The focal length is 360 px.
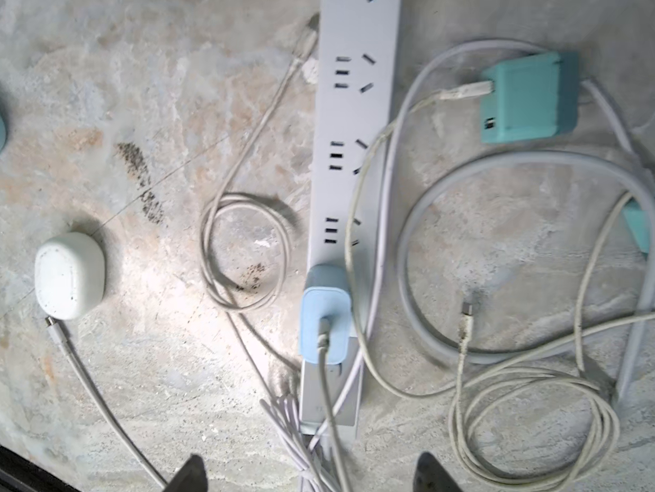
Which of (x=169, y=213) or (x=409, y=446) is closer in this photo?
(x=169, y=213)

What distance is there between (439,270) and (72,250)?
25.8cm

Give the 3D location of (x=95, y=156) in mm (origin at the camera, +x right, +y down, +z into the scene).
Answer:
(-168, -60, 250)

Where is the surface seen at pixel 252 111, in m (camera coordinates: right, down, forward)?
(-0.051, -0.084, 0.244)

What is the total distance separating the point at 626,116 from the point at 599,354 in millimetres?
151

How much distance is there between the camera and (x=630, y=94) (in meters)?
0.24

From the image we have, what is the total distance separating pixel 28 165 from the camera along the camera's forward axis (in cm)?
25.2

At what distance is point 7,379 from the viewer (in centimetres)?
28.5

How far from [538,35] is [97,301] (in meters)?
0.34

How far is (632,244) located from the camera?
254 mm

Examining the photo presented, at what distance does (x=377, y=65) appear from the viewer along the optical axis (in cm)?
21.0

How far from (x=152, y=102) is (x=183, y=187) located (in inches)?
2.21

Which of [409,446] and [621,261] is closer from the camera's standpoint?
[621,261]

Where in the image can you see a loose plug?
[49, 322]

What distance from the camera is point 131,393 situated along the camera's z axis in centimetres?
28.4

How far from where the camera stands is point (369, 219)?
22.7cm

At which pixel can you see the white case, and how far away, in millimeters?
(69,274), 238 millimeters

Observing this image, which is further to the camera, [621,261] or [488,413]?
[488,413]

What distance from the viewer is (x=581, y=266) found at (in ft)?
0.84
